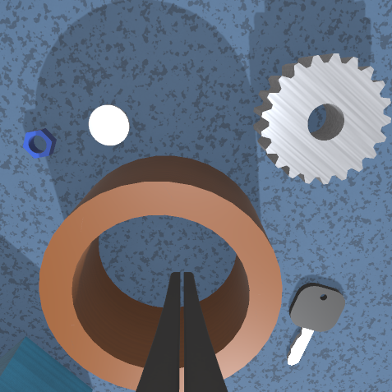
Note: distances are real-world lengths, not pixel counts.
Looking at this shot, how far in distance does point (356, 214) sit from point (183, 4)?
13.6cm

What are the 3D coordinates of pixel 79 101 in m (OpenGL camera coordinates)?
(-0.057, 0.046, -0.182)

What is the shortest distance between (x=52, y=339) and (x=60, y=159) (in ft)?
0.37

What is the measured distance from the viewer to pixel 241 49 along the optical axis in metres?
0.18

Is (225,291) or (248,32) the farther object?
(225,291)

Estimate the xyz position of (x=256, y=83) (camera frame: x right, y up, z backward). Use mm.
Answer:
(29, 54, -181)

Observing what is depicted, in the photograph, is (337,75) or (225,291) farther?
(225,291)

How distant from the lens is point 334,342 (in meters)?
0.23

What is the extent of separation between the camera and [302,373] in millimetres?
234

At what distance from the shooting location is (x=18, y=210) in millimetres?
200

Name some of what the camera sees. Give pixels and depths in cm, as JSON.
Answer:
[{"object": "key", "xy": [313, 315], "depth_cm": 21.7}, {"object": "coin", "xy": [108, 125], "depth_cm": 18.4}, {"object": "nut", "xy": [31, 145], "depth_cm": 18.5}, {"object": "gear", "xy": [340, 126], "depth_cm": 16.7}]

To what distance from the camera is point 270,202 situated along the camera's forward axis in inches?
7.85

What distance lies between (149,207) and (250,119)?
0.236ft

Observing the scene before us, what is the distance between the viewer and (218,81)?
0.18 metres

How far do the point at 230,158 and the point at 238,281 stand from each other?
0.205ft

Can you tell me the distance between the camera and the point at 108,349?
0.17 meters

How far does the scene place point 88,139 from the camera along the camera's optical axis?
0.19m
